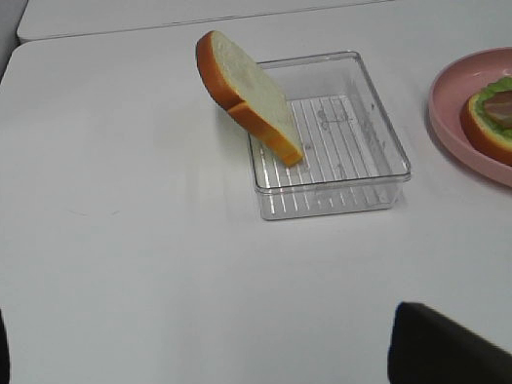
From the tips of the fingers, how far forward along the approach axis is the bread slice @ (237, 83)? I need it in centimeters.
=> Approximately 34.4 centimeters
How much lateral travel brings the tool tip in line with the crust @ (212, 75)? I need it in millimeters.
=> Right 17 millimeters
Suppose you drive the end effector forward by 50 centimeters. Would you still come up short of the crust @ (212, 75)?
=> No
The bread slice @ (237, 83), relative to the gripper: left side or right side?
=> Right
